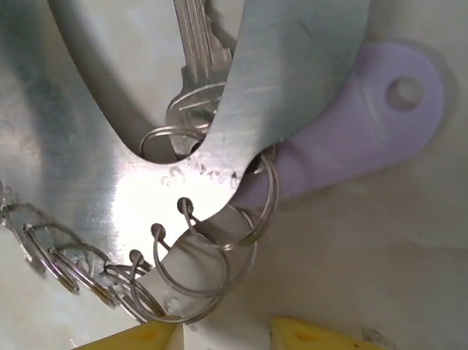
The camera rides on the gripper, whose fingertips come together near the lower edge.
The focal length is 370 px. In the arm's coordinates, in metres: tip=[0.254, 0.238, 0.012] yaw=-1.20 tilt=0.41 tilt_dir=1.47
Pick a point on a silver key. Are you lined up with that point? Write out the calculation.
Silver key: at (206, 70)
Where the gripper would land: (230, 327)
Offset right in the picture ≈ -0.005 m
Offset up in the picture ≈ 0.063 m
Picture right, in the arm's axes = (cos(yaw), sin(yaw)) = (cos(-1.20), sin(-1.20)) = (0.362, -0.932)
Picture up, in the arm's axes = (-sin(yaw), cos(yaw)) = (0.932, 0.362)
Move = offset right × picture right + offset up × picture up = -0.005 × (0.362, -0.932) + 0.063 × (0.932, 0.362) = (0.057, 0.027) m
New position = tip + move = (0.254, 0.238) + (0.057, 0.027) = (0.311, 0.265) m
Distance to move = √(0.057² + 0.027²) = 0.063 m
Lined up (within 0.02 m)? 0.063 ≥ 0.02, so no
